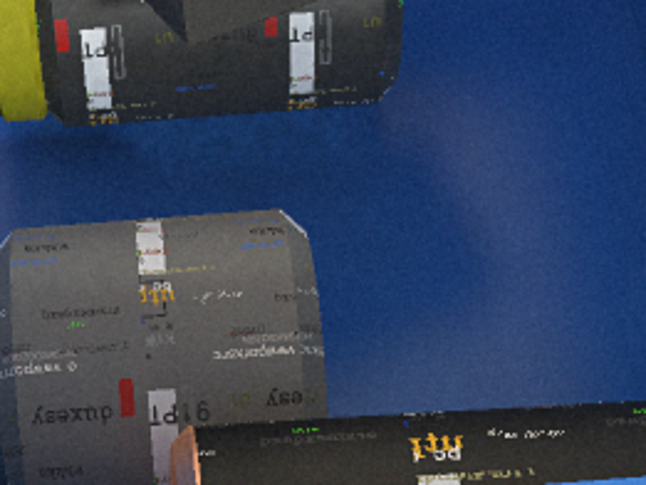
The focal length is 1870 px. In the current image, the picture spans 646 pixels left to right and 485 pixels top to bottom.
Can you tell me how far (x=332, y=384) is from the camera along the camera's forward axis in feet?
1.743

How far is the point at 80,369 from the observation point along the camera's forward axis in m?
0.444

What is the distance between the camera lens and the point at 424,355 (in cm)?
53.8

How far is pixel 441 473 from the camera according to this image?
415 mm

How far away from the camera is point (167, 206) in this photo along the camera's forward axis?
1.858ft

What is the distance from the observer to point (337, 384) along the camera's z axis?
20.91 inches

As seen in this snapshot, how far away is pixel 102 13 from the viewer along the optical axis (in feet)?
1.731

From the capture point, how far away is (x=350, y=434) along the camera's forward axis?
16.64 inches
